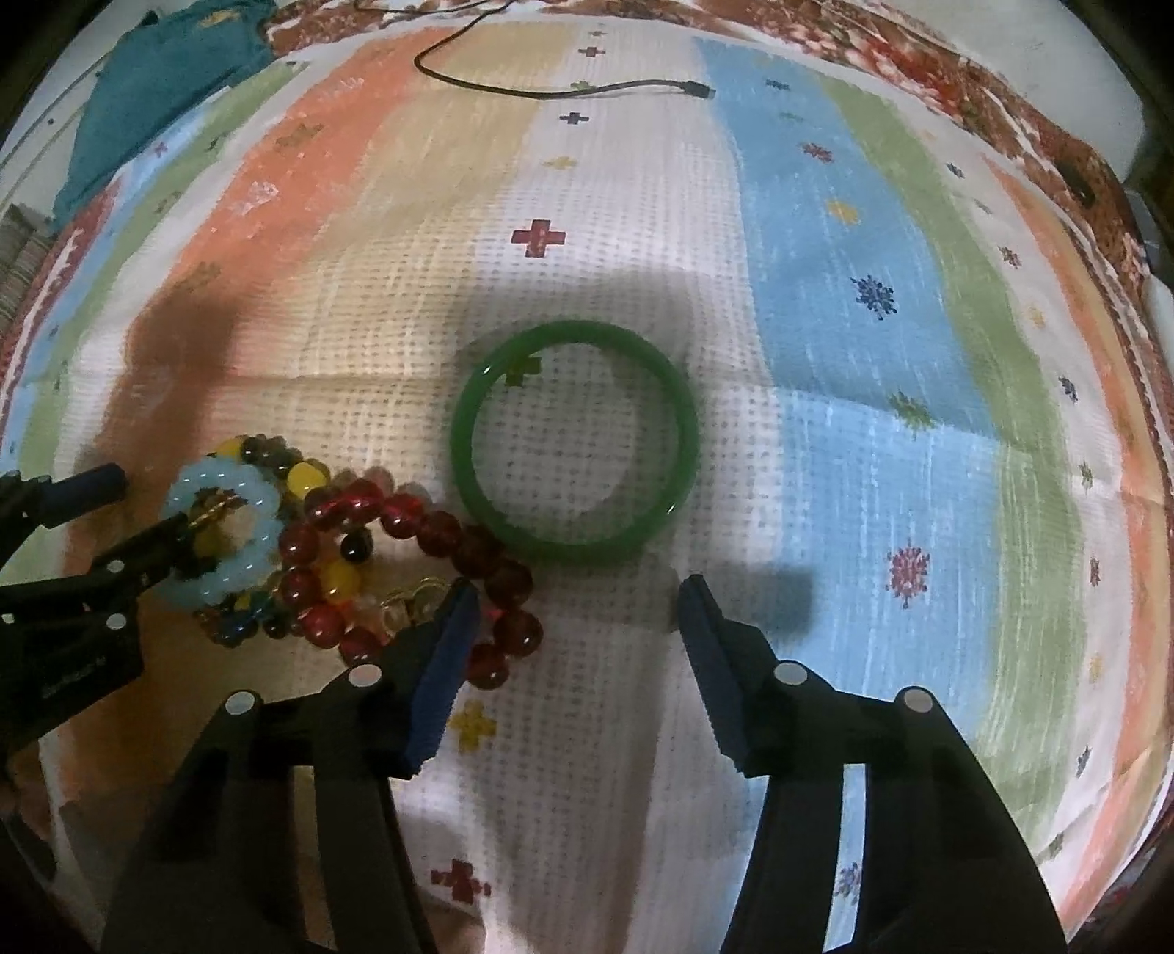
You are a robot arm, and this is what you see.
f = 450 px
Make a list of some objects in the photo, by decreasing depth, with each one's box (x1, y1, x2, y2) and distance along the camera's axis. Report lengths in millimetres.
1. green bangle: [450, 319, 699, 564]; 124 mm
2. red bead bracelet: [279, 478, 543, 690]; 114 mm
3. light blue bead bracelet: [158, 457, 282, 611]; 114 mm

